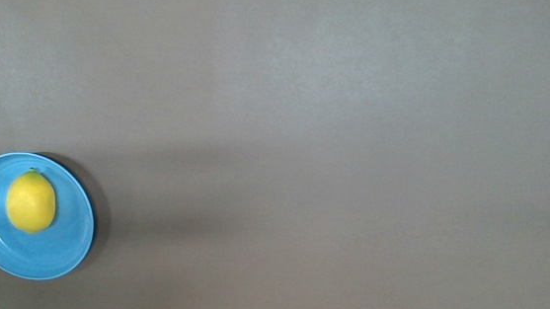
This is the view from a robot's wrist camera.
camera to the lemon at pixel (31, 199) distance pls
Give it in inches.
approx. 20.6in
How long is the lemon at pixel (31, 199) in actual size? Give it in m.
approx. 0.091m
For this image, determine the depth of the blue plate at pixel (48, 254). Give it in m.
approx. 0.592m
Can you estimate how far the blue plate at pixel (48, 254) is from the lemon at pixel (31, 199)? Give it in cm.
approx. 10.9cm
